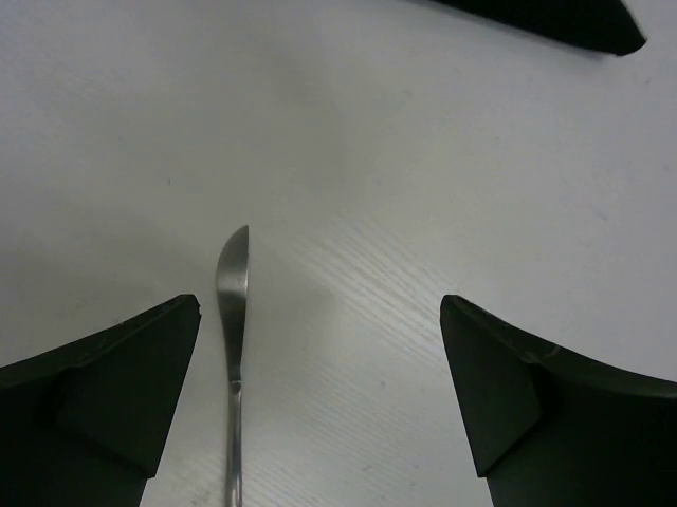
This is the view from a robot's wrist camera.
Estimate the distance between the camera and the knife blade near x=232, y=306. In m, please.
0.206 meters.
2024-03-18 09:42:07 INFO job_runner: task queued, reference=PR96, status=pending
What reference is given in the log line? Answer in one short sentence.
The reference is PR96.
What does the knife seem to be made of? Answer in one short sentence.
It seems to be made of metal.
Is pixel x=115, y=250 further away from the camera than pixel x=446, y=388?
No.
How far does pixel x=421, y=386 lie from the point of view of this shot? In m, please.
0.230 meters.
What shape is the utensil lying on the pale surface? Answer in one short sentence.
It is long and thin, with a wider end that has one curved edge.
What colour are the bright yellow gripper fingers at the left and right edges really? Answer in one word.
Black
